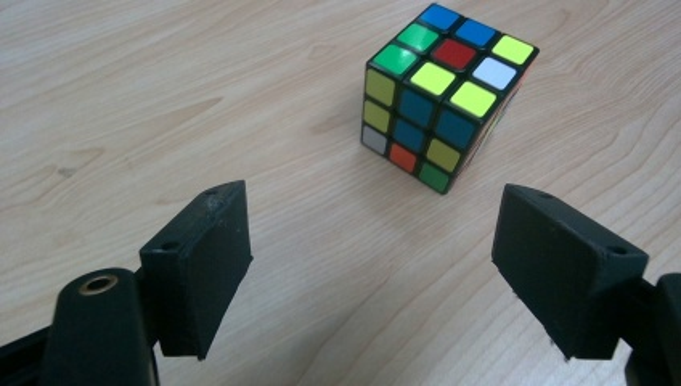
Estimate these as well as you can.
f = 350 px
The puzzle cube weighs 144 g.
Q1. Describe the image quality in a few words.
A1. Slightly soft, but clear enough

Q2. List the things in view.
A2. Puzzle cube, gripper jaws, wood-grain surface

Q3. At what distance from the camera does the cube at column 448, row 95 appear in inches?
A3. around 5.5 inches

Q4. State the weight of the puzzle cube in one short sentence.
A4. The puzzle cube weighs 144 g.

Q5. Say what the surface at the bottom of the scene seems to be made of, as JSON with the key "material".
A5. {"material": "wood or wood-effect laminate"}

